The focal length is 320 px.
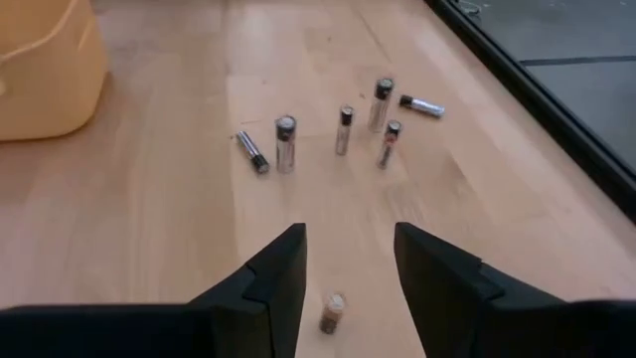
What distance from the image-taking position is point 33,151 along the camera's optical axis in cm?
24.6

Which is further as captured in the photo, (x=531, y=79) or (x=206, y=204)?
(x=531, y=79)

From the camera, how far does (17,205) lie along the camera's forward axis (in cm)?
21.7

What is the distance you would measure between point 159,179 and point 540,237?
0.285m

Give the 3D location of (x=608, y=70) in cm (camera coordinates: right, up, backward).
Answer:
(185.6, 69.7, -204.5)

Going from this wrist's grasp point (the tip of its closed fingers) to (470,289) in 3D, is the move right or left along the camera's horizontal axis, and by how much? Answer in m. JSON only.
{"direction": "right", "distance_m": 0.019}

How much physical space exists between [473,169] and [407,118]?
77 mm

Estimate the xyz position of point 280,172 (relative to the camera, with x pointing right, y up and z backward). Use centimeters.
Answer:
(-3.1, 0.5, -25.4)

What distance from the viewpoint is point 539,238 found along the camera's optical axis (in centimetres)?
23.3

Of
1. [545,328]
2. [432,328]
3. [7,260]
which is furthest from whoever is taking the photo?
[7,260]

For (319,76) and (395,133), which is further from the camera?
(319,76)

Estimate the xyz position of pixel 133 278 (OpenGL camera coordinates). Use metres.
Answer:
(-0.112, -0.060, -0.192)

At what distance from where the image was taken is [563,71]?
200.1cm

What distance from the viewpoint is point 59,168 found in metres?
0.238

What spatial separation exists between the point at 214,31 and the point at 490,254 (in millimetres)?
372

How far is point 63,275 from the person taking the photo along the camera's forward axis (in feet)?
0.622

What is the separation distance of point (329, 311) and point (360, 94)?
0.758ft

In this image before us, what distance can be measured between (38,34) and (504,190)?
0.442 m

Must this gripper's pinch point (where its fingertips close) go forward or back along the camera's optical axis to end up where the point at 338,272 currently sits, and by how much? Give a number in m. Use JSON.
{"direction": "forward", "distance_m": 0.095}

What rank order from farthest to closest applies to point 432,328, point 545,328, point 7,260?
1. point 7,260
2. point 432,328
3. point 545,328

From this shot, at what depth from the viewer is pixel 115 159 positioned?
24.8 centimetres

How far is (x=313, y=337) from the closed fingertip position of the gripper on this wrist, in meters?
0.100

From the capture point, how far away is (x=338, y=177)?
0.255 m

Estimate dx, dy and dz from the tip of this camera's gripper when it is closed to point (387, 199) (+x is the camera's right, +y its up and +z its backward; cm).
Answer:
(4.1, 0.3, -13.5)

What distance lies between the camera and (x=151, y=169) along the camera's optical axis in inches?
9.66

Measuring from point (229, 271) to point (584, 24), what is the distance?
3.346 m
